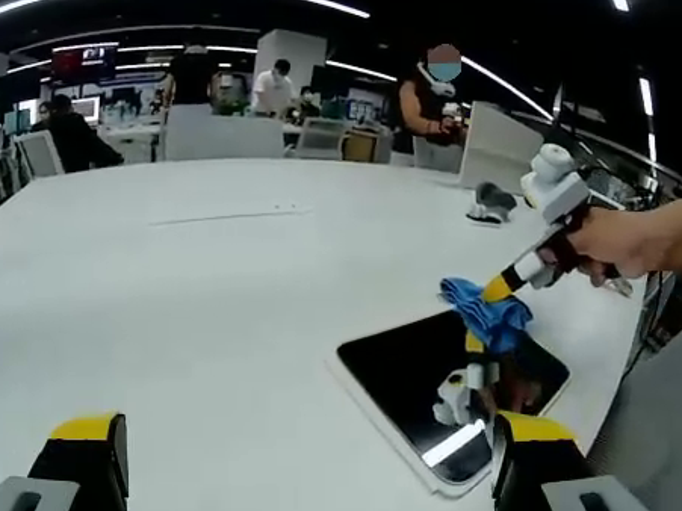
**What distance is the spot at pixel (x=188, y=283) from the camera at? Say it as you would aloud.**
Thirty-five centimetres

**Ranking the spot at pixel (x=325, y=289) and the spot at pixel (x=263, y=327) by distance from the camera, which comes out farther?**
The spot at pixel (x=325, y=289)

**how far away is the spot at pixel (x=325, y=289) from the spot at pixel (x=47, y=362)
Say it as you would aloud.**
Thirty-two centimetres

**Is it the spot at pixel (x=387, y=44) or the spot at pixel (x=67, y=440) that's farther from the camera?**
The spot at pixel (x=387, y=44)

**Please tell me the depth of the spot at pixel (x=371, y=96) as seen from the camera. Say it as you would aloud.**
Five hundred centimetres

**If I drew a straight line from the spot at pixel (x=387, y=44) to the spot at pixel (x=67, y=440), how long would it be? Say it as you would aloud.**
Five hundred seventy-three centimetres

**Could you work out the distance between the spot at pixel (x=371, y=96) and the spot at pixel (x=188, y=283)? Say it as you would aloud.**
Five hundred forty-six centimetres

